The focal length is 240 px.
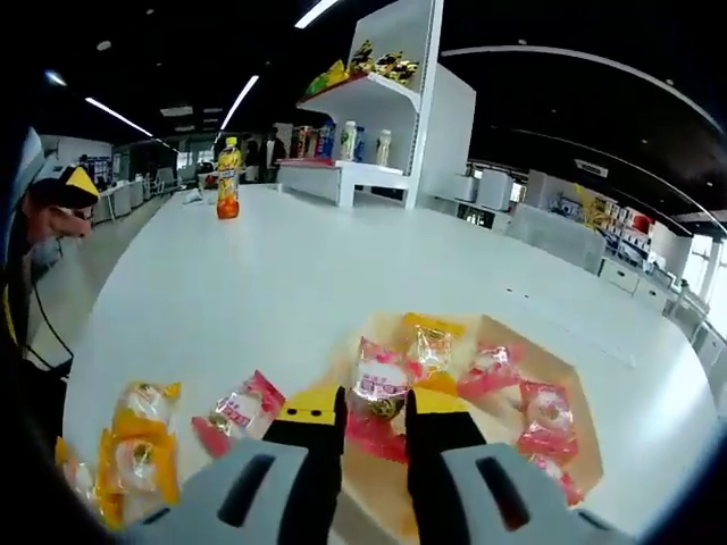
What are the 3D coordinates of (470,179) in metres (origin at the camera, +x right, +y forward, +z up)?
(1.023, 2.247, 0.991)

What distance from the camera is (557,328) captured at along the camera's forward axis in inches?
10.37

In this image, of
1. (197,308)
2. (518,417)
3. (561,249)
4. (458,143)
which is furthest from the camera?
(458,143)

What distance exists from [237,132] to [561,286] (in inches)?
294.36

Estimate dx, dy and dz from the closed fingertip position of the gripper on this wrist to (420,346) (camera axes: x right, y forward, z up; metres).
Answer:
(0.024, 0.043, 0.001)

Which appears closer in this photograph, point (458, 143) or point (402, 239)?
point (402, 239)

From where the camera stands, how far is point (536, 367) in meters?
0.159

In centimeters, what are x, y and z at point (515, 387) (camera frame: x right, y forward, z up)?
(10.9, 14.6, -8.8)

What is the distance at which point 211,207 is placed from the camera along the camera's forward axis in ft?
2.241

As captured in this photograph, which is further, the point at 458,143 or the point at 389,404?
the point at 458,143

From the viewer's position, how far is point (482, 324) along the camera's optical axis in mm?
208

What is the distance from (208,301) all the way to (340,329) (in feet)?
0.507

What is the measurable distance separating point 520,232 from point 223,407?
1.057 meters

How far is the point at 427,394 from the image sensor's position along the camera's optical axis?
9.5 cm

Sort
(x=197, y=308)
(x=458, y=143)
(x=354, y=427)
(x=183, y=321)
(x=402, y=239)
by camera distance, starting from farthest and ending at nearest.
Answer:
(x=458, y=143)
(x=402, y=239)
(x=197, y=308)
(x=183, y=321)
(x=354, y=427)

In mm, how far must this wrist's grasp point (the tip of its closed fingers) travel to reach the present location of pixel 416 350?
48

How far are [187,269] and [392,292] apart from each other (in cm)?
30.0

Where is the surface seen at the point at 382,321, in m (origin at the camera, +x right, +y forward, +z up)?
(0.007, 0.194, -0.040)

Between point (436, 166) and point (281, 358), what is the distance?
9.625 feet

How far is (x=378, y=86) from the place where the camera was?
2.352 feet

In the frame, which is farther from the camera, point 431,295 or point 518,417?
point 431,295

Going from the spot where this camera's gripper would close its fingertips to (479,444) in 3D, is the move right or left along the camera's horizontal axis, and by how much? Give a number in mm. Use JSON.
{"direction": "right", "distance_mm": 22}

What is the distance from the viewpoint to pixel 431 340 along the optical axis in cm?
17.4

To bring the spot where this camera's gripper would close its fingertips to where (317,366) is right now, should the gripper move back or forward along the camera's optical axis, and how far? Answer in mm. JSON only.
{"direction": "forward", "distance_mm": 48}

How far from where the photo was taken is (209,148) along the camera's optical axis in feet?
15.692

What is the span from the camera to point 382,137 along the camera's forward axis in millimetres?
915

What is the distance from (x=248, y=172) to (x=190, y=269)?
5.430m
